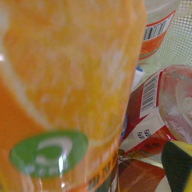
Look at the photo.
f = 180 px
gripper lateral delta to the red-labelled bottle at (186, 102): Right 7.5 centimeters.
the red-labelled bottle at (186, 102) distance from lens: 12.2 centimeters.
